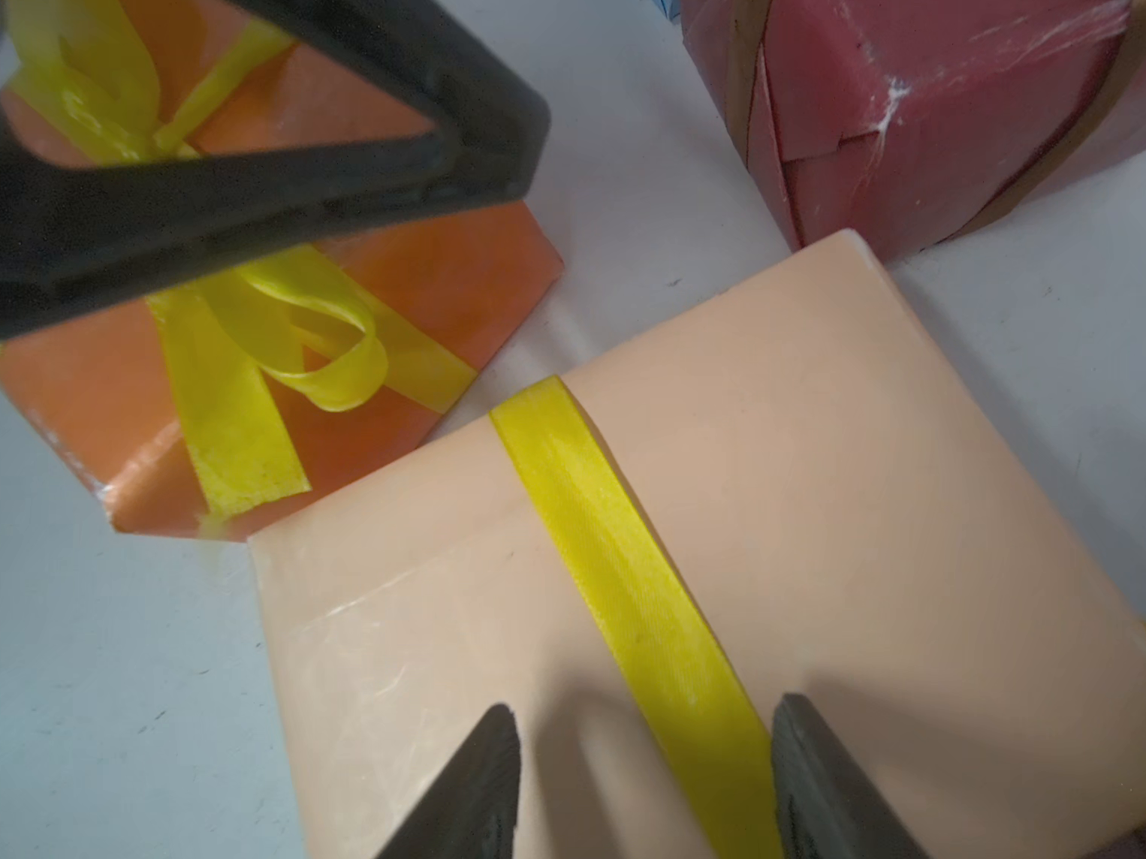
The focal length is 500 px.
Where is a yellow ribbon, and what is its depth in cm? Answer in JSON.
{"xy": [685, 686], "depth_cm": 10.5}
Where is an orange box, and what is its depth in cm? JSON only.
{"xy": [465, 269], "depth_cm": 16.1}
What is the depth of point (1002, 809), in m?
0.094
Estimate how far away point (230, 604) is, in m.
0.185
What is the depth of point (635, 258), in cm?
20.1
